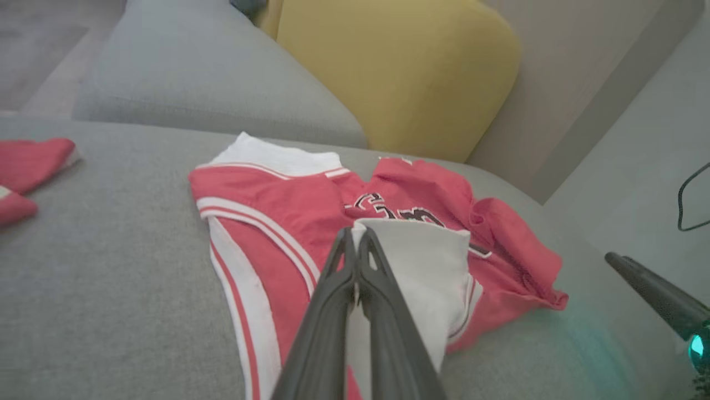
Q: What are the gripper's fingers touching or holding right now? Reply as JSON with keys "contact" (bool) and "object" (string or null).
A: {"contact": true, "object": "white part of the red and white garment"}
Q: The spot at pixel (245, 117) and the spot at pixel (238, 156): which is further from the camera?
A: the spot at pixel (245, 117)
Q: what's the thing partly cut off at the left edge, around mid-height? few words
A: red cloth with white trim
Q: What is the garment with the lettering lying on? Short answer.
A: a grey sofa seat
